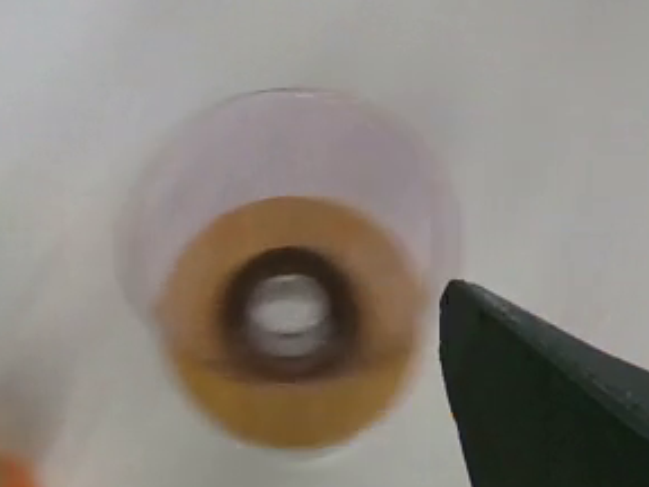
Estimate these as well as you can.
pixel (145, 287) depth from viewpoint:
56.0 centimeters.
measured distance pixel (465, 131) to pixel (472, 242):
7.9 centimeters.
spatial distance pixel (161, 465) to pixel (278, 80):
27.4 centimeters.
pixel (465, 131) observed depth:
59.8 centimeters.
